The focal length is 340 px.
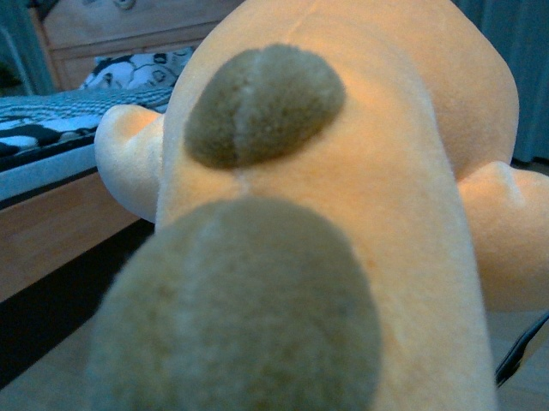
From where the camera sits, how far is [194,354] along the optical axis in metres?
0.061

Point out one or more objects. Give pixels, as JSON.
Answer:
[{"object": "plush animal", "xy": [343, 215]}]

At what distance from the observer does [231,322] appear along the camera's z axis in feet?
0.202

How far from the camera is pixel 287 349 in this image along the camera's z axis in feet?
0.198

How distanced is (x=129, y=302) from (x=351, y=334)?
0.045 m

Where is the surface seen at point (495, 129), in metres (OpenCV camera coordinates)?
(0.073, -0.026, 0.112)

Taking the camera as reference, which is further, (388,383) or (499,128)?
(499,128)

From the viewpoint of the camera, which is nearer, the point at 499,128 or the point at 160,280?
the point at 160,280

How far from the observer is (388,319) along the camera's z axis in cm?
6.7

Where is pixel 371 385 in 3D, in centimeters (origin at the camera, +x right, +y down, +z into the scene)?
(1.8, 3.3, 6.3)

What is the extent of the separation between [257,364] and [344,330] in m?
0.017

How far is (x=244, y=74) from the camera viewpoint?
74 mm

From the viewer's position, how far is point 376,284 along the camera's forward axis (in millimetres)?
68

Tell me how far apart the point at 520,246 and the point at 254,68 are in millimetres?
88

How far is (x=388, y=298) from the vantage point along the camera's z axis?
0.222 feet

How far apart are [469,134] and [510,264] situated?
0.134 ft

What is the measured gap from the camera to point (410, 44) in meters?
0.103
